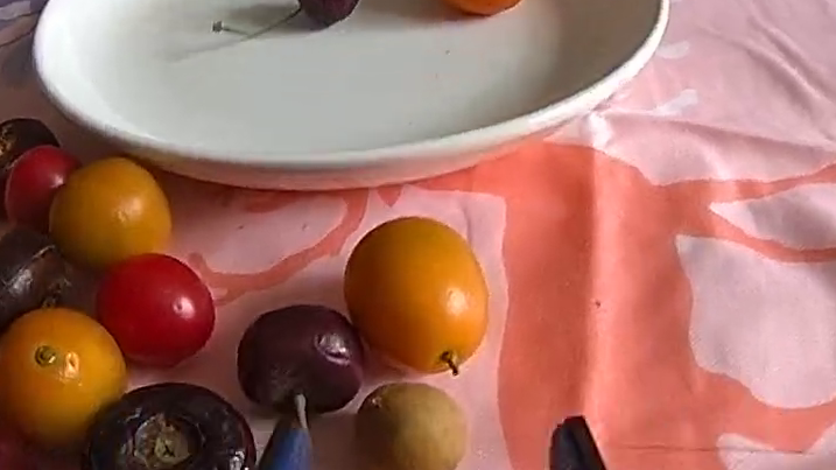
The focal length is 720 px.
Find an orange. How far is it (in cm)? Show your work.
Pixel: (412, 276)
Opposite edges: (344, 295), (487, 295)
Span in pixels = 487 - 344 = 143 px
Real span: about 3.5 cm
Depth = focal length * real span / span in pixels = 720 * 3.5 / 143 = 17.6 cm
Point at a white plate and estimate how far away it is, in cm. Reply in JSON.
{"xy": [398, 92], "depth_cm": 25.5}
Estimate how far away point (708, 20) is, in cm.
30.1
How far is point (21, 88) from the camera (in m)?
0.275
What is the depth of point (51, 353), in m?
0.147
